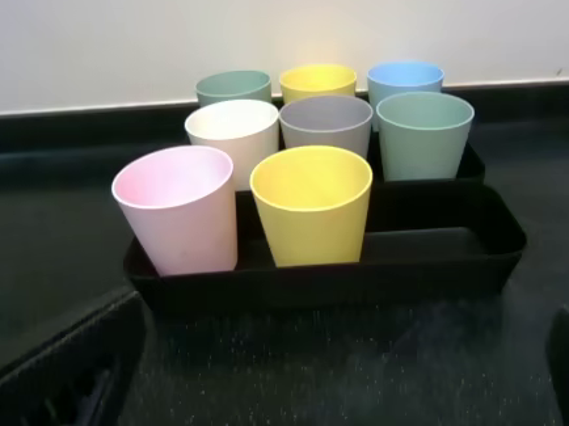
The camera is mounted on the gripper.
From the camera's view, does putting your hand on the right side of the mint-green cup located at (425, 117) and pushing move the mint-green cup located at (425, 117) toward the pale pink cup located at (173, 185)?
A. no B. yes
B

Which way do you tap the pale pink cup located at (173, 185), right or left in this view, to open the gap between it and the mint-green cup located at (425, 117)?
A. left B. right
A

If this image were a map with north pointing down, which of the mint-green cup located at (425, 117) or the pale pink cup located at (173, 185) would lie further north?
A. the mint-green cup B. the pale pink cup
B

